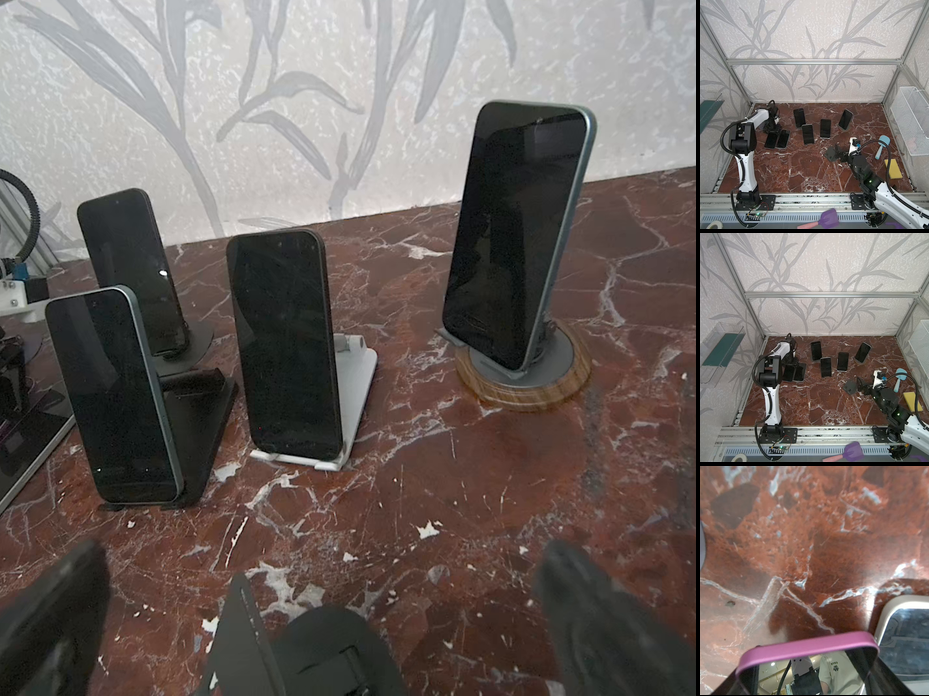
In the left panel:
fingertips → the small black stand at 296,645 (cm) ... 18.9
